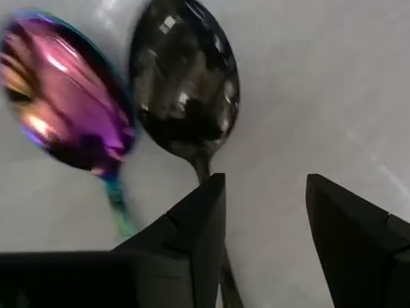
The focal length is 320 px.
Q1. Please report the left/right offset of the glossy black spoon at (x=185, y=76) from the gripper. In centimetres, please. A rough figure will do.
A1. left: 3 centimetres

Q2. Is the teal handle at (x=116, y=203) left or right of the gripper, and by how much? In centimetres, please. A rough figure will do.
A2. left: 7 centimetres

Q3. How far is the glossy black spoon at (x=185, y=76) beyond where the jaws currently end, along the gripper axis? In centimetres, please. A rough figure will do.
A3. approximately 5 centimetres

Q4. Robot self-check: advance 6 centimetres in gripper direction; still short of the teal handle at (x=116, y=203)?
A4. no

